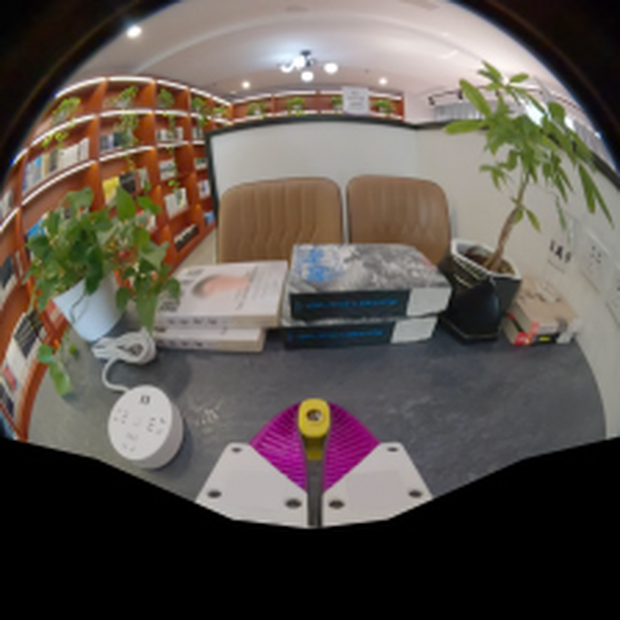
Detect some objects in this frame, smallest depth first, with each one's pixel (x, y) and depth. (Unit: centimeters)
1. white round power strip: [145, 427]; 18.6 cm
2. black plant pot: [477, 305]; 26.8 cm
3. white book: [220, 339]; 30.9 cm
4. white book: [225, 294]; 34.2 cm
5. brown leather chair: [256, 220]; 73.9 cm
6. brown leather chair: [413, 211]; 80.6 cm
7. green plant: [294, 106]; 323.9 cm
8. green plant: [256, 109]; 325.1 cm

